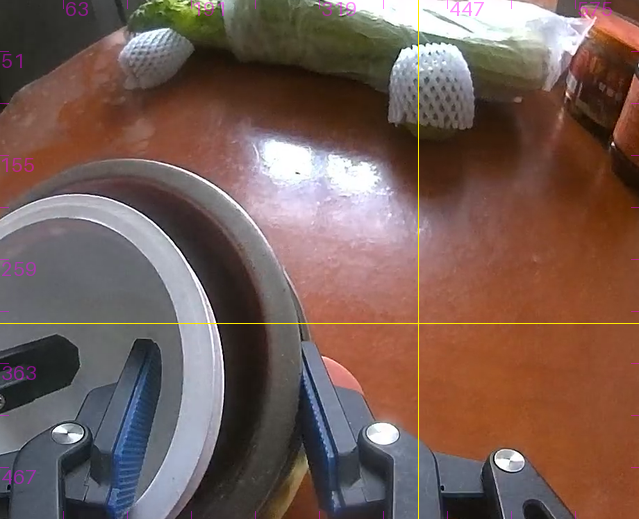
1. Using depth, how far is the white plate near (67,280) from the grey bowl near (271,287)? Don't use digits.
seventy-six millimetres
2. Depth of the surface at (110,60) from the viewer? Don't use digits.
four hundred three millimetres
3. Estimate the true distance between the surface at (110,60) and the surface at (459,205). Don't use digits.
three hundred ninety-six millimetres
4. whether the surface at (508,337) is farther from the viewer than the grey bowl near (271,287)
yes
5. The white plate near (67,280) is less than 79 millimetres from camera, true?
no
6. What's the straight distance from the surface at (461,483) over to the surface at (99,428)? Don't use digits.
seventy-four millimetres
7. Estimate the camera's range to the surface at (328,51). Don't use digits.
three hundred twenty millimetres
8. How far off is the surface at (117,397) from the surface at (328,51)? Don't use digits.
three hundred thirteen millimetres
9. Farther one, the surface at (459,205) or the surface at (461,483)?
the surface at (459,205)
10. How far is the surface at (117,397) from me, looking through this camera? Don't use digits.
eighty-five millimetres
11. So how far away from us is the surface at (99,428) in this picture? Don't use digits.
seventy-five millimetres
